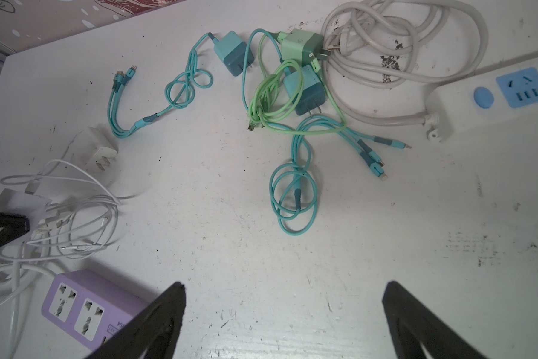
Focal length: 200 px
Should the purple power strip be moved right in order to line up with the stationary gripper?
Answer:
yep
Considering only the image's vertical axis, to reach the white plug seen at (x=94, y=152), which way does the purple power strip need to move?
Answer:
up
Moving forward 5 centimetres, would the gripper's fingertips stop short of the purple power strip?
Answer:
yep
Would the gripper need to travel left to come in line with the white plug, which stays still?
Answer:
yep
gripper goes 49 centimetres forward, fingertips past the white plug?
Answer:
yep
